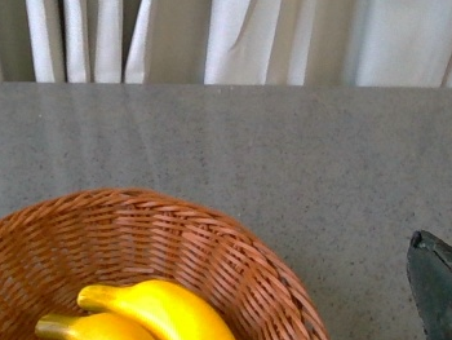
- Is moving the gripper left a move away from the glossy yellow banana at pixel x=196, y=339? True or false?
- true
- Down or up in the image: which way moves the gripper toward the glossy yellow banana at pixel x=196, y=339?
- down
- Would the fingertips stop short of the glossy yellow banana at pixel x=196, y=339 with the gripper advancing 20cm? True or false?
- false
